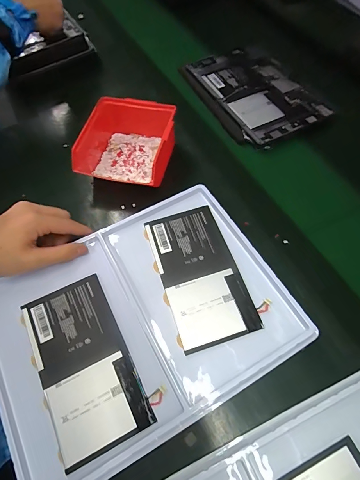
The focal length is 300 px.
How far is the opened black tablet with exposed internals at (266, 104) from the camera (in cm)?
55.7
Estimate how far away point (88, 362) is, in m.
0.321
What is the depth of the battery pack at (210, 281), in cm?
37.0
